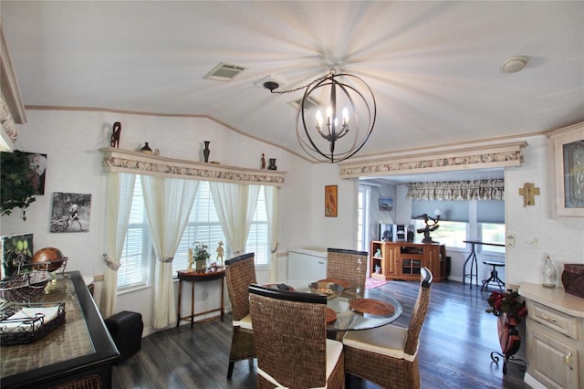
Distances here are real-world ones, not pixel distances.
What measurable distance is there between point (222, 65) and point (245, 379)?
2.80 m

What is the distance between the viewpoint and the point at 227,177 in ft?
13.0

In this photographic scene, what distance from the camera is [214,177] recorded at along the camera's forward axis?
3.82 m

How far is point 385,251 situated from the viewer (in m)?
6.41

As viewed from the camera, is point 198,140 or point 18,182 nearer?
point 18,182

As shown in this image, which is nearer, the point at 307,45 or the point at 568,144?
the point at 307,45

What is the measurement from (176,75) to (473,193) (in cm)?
634

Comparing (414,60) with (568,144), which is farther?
(568,144)

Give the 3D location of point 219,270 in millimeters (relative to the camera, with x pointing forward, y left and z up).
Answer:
(3746, 998, -1048)

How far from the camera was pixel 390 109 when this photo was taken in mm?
2967

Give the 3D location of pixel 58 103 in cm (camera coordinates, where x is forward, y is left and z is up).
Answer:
(270, 231, 90)

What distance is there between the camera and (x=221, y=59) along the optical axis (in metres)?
2.20

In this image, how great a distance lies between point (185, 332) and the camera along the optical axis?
11.1 feet

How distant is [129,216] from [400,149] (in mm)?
3661

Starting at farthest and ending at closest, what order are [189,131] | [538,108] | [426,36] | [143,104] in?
[189,131], [143,104], [538,108], [426,36]

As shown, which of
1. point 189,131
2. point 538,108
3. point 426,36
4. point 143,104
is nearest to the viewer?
point 426,36

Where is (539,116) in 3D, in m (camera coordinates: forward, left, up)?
(2.61, -2.37, 0.75)

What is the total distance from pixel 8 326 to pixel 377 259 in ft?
21.4

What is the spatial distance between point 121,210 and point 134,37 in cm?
205

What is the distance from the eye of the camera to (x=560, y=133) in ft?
8.54

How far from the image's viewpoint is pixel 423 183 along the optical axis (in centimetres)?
705

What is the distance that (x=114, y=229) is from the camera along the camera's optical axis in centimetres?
303

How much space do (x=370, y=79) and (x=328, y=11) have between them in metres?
0.94
